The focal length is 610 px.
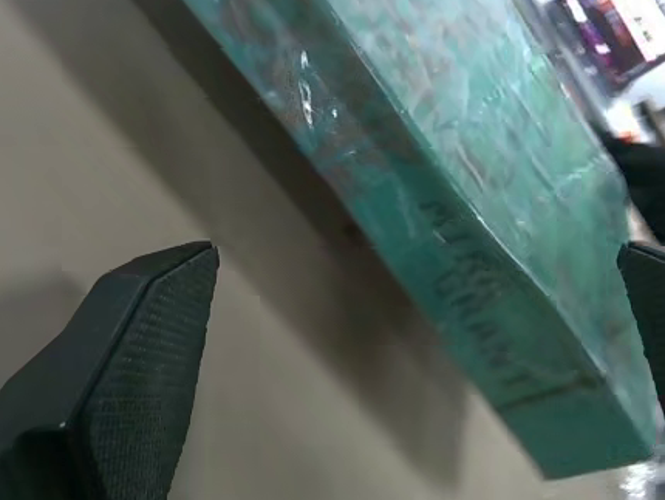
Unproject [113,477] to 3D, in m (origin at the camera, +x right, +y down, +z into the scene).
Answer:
(-0.023, 0.024, 0.065)

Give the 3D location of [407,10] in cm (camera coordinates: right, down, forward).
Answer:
(1.8, -5.8, 14.5)

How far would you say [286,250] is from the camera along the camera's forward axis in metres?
0.14

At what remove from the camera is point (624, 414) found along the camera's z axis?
0.14 m

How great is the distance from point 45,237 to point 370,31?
73mm

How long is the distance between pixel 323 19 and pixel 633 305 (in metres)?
0.08

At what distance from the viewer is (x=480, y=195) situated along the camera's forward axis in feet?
0.43

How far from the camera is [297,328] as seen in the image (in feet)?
0.44

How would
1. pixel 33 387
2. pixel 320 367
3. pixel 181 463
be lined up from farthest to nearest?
pixel 320 367 → pixel 181 463 → pixel 33 387

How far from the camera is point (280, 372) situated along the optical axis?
125 millimetres

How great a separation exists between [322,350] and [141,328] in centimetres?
7.1

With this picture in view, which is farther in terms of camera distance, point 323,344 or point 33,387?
point 323,344

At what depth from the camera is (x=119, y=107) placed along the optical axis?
12.2cm

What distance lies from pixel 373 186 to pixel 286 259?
2.7 cm

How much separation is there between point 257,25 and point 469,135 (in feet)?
0.18

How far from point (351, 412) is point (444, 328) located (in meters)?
0.03

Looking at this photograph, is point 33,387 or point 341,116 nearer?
point 33,387

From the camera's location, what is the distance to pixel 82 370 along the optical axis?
0.06m

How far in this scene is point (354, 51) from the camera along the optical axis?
0.12 metres

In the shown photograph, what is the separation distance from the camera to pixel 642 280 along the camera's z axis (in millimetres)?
95

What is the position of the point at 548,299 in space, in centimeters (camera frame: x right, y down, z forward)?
(4.8, 1.1, 13.3)

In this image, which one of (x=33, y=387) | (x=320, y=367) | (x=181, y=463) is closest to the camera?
(x=33, y=387)

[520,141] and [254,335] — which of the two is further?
[520,141]
